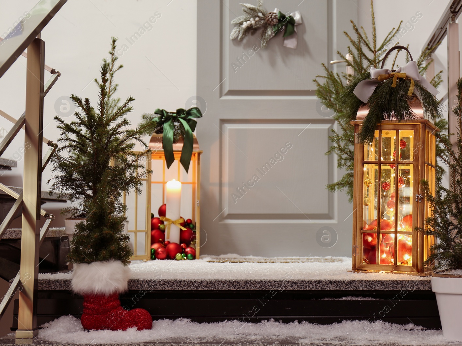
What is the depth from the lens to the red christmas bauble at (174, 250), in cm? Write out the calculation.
Opposite edges: (173, 242), (173, 259)
Physical size across the view ≈ 6.6 cm
Size in the image = 259 - 242 = 17 px
Focal length ≈ 1310 px
Distance from the camera = focal length * physical size / size in the image = 1310 * 6.6 / 17 = 508.6 cm
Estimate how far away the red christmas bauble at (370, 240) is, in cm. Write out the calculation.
Opposite edges: (369, 233), (369, 248)
Physical size across the view ≈ 5.4 cm
Size in the image = 248 - 233 = 15 px
Distance from the camera = focal length * physical size / size in the image = 1310 * 5.4 / 15 = 471.6 cm
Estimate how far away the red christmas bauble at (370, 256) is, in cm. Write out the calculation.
Opposite edges: (369, 248), (369, 263)
Physical size across the view ≈ 5.2 cm
Size in the image = 263 - 248 = 15 px
Distance from the camera = focal length * physical size / size in the image = 1310 * 5.2 / 15 = 454.1 cm
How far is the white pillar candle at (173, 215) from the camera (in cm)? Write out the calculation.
Opposite edges: (173, 179), (172, 242)
Physical size across the view ≈ 24.8 cm
Size in the image = sqrt((173 - 172)^2 + (242 - 179)^2) = 63 px
Distance from the camera = focal length * physical size / size in the image = 1310 * 24.8 / 63 = 515.7 cm
